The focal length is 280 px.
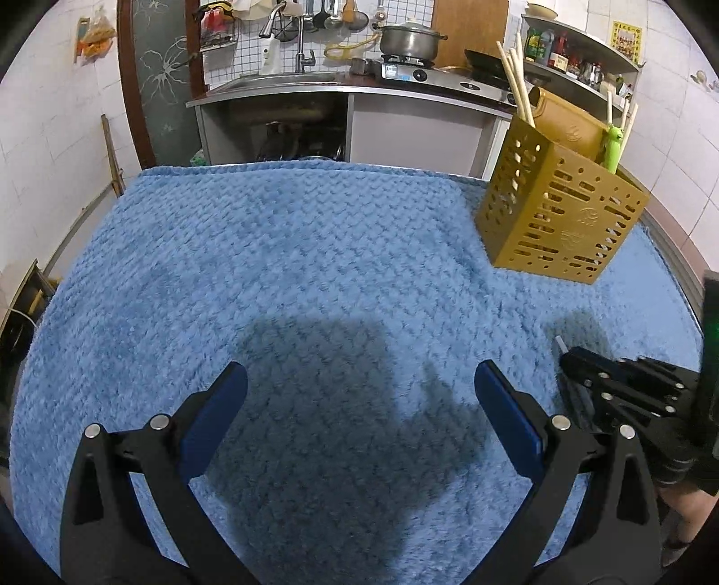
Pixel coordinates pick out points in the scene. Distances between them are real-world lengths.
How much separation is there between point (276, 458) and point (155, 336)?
0.404 ft

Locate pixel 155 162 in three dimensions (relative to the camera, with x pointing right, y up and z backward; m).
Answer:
(-1.414, 0.861, -1.395)

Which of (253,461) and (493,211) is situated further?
(493,211)

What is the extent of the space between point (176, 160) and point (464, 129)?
68.87 inches

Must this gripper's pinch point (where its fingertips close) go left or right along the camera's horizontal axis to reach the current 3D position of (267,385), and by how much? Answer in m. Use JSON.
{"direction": "left", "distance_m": 0.055}

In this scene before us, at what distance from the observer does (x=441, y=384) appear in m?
0.163

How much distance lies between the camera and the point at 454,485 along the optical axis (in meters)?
0.121

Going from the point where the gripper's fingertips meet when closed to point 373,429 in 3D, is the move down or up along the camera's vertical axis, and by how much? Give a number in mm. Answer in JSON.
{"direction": "down", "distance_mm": 46}

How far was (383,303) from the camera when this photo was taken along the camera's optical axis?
0.200 metres

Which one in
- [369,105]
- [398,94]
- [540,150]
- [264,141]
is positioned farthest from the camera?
[264,141]

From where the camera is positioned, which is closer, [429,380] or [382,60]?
[429,380]

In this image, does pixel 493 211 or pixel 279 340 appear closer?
pixel 279 340

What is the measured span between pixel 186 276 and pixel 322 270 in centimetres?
11.6

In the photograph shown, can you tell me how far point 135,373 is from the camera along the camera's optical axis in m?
0.140

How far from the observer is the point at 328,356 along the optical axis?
0.169 metres

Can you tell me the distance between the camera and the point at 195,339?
165mm

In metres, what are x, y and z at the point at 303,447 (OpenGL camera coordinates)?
(-0.030, -0.088, -0.132)

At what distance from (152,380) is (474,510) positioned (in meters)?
0.217

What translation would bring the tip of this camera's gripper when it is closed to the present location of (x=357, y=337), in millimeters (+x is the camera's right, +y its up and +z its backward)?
(-1, 2, -49)

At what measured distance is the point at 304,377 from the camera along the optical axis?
159 mm

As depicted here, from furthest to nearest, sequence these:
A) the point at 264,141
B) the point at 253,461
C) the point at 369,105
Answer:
the point at 264,141, the point at 369,105, the point at 253,461

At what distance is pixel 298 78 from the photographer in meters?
0.911

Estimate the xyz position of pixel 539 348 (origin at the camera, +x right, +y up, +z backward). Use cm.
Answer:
(14.2, -4.9, -18.3)

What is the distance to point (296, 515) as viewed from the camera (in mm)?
106

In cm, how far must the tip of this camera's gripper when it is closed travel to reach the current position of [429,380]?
6.1

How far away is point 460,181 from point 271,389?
32.8 centimetres

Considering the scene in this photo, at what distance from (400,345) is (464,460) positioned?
0.283 ft
